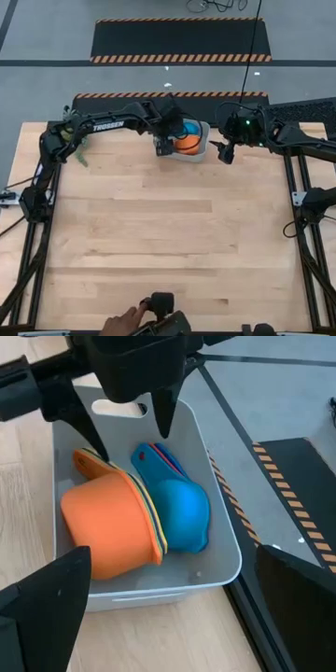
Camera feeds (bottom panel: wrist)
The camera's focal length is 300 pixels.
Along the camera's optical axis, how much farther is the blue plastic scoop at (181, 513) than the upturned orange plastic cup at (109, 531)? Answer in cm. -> by 3.5 centimetres
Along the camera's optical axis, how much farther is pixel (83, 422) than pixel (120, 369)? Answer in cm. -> by 7.9 centimetres
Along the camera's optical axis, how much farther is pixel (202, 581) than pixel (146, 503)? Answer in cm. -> by 4.5 centimetres
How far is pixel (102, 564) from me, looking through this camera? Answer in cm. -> Its depth is about 23.7 centimetres.
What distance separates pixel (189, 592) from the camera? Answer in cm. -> The camera is 23.2 centimetres from pixel (189, 592).
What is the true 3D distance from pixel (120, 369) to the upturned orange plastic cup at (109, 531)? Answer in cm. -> That's roughly 11.9 centimetres.
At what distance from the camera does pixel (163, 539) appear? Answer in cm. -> 24.6 centimetres, roughly.
